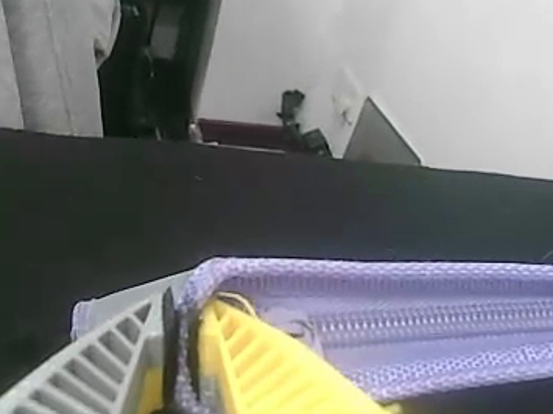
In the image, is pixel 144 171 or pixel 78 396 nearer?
pixel 78 396

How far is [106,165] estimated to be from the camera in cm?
46.5

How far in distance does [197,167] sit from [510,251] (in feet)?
0.739

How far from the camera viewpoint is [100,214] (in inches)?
16.63

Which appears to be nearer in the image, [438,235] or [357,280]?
[357,280]

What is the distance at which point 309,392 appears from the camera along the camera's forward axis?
10.2 cm

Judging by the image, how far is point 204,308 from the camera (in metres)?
0.131

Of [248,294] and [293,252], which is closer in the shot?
[248,294]

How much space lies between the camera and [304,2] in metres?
1.931

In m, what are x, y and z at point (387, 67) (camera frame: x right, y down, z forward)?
(0.257, -0.324, 1.644)

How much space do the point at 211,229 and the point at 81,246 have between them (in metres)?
0.081

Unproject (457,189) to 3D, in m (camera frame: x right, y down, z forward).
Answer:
(0.141, -0.014, 0.559)

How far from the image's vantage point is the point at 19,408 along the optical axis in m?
0.094

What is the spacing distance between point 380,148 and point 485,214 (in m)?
1.140

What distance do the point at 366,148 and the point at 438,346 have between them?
1577mm

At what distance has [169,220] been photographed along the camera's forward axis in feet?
1.422

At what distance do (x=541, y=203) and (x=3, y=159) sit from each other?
40.7 centimetres

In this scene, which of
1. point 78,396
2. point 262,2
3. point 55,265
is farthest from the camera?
point 262,2

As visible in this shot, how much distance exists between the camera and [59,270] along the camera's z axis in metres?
0.374

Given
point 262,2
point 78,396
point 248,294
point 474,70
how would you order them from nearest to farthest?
point 78,396, point 248,294, point 474,70, point 262,2

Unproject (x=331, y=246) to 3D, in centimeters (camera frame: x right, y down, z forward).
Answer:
(3.5, 2.5, 45.2)

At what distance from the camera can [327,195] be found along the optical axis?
504 mm

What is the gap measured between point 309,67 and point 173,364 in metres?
1.960
